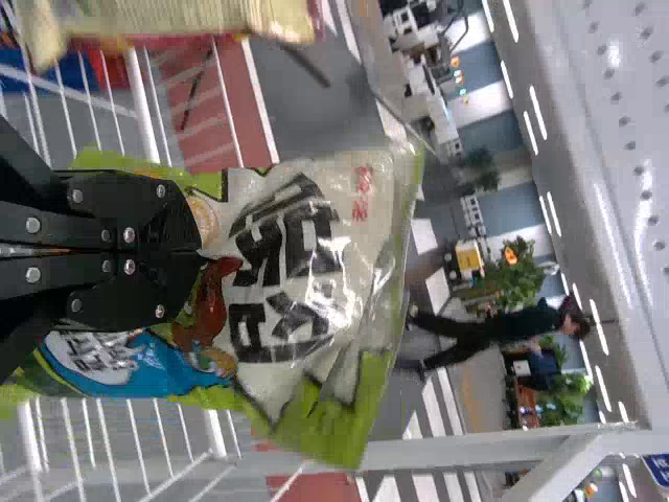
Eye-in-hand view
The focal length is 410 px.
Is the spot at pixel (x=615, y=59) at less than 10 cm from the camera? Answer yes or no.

No.

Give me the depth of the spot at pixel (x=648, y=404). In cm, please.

25.0 cm.

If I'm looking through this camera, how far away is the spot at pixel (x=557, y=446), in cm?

27.0 cm.

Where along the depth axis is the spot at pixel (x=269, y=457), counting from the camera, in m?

0.357 m.

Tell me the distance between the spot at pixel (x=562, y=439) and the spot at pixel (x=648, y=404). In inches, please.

2.2 in.

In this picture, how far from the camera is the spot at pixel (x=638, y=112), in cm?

25.2 cm.

